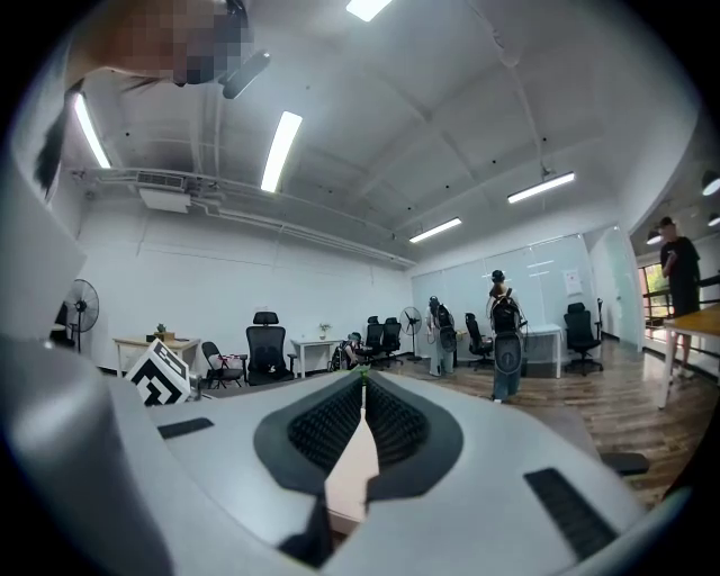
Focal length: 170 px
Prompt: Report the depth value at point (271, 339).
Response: approximately 2025 mm

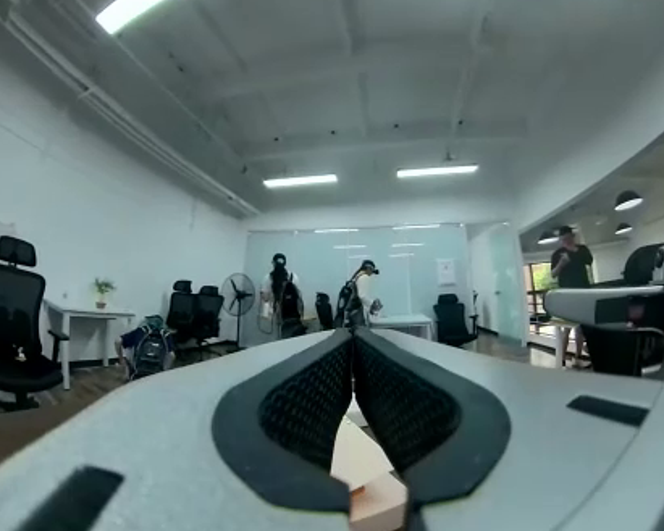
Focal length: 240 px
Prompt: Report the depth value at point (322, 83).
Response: approximately 2628 mm

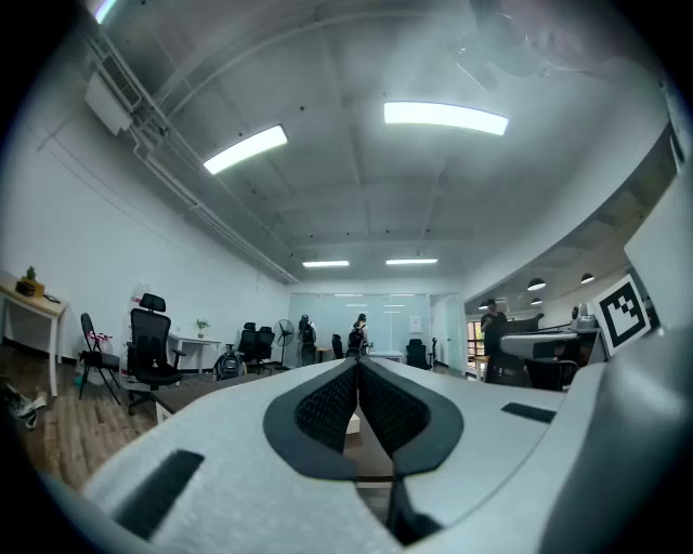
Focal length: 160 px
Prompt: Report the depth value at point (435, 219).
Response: approximately 3582 mm

